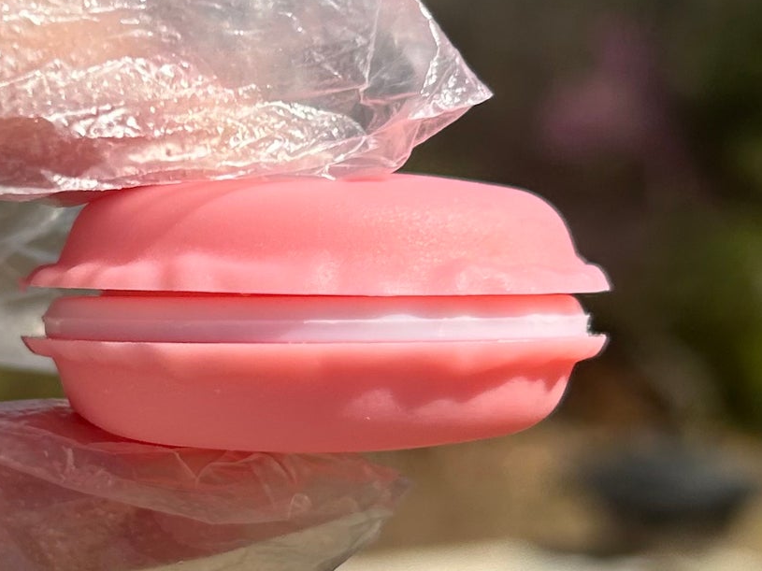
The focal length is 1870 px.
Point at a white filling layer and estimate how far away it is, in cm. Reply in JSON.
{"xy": [316, 318], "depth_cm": 13.3}
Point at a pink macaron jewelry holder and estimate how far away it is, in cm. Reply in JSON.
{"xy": [318, 311], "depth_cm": 13.3}
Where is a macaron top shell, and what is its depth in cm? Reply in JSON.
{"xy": [324, 242], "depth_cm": 13.3}
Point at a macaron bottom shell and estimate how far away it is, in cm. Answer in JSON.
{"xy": [315, 390], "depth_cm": 13.3}
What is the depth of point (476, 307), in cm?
13.6
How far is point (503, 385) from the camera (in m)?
0.138
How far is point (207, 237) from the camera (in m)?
0.135
